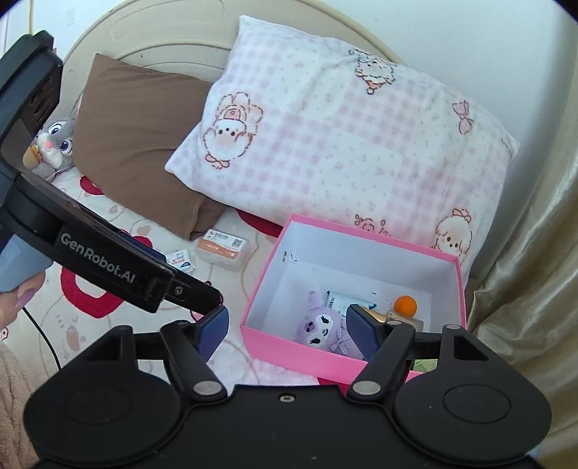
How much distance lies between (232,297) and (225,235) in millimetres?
121

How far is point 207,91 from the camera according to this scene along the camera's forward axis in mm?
521

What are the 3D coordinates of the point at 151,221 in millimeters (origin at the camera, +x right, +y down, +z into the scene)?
(-308, -65, 556)

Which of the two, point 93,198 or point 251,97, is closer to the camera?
point 251,97

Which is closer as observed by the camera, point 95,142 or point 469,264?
point 469,264

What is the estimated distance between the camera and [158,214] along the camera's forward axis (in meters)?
0.534

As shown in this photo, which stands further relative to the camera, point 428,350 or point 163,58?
point 163,58

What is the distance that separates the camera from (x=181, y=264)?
0.466 meters

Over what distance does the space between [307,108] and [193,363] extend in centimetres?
46.8

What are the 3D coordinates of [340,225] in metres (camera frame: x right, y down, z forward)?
(0.083, -0.037, 0.407)

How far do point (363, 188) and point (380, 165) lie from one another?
2.13 inches

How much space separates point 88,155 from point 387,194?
0.799 meters

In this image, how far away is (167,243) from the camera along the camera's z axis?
519 millimetres

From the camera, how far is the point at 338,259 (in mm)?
465

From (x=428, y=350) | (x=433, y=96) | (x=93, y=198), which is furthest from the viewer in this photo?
(x=93, y=198)

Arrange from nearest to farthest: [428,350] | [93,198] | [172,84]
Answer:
[428,350] < [172,84] < [93,198]

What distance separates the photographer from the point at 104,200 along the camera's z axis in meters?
0.604

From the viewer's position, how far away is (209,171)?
1.524ft

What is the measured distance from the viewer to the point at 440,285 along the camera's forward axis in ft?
1.348

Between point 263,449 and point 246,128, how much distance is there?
0.477 m

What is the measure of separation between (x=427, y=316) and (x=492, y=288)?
29.8 cm

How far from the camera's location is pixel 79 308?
395mm

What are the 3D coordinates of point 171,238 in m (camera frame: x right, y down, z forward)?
(-0.242, -0.024, 0.529)
